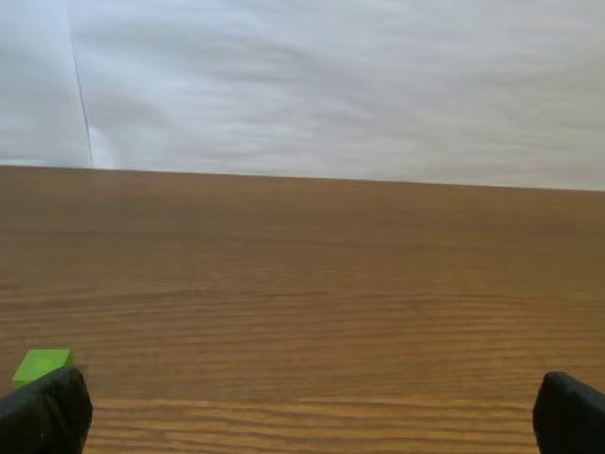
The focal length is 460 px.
What is the separation between the fingertips and the green cube?
A) 527 millimetres
B) 258 millimetres
Answer: B)
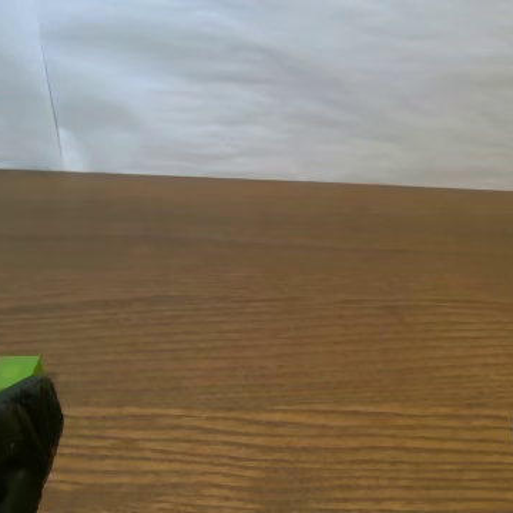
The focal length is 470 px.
What is the separation between the fingertips and the green cube?
A) 259 millimetres
B) 89 millimetres
C) 152 millimetres
D) 441 millimetres
Answer: A)
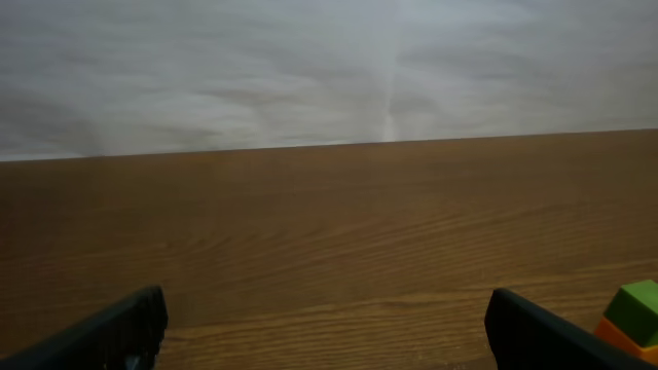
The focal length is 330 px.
What is the separation between the fingertips and the green cube?
A) 473 millimetres
B) 228 millimetres
C) 110 millimetres
Answer: B)
